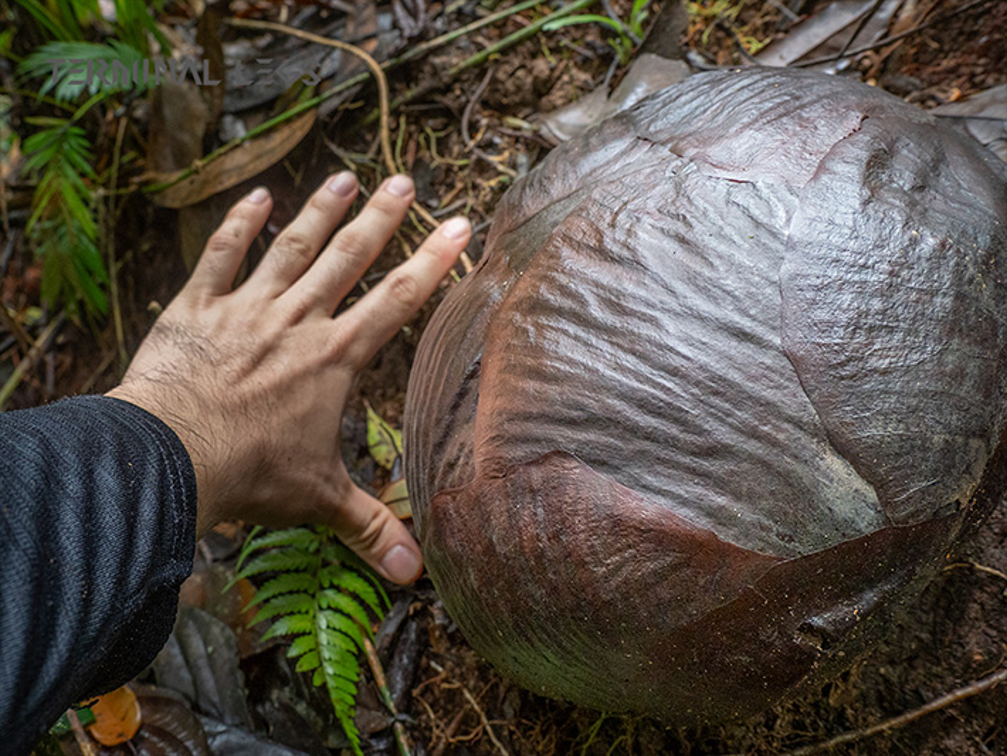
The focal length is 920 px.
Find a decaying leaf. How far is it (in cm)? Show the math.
Location: (236, 163)
Opposite edges: (158, 203), (314, 122)
Size in pixels = √((314 − 158)² + (203 − 122)²) = 176 px
Real size ≈ 11.5 cm
Depth = focal length × real size / size in pixels = 920 × 11.5 / 176 = 60.1 cm
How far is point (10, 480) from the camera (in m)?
0.35
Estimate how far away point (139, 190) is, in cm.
66.3
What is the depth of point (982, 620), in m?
0.43
